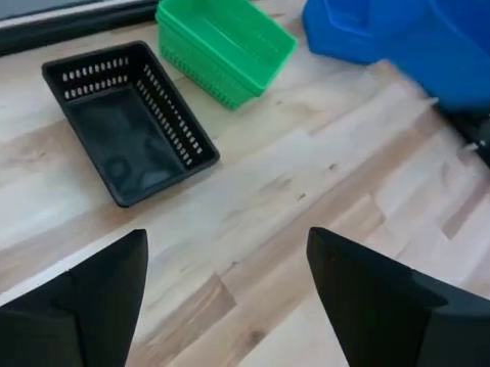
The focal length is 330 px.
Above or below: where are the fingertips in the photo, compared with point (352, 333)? above
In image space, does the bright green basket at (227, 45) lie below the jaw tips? no
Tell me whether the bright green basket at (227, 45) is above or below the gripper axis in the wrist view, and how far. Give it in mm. up by 84
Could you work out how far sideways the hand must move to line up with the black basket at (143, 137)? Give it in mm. left by 71
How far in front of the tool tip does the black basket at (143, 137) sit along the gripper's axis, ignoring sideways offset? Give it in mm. 271
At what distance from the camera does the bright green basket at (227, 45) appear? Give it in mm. 471
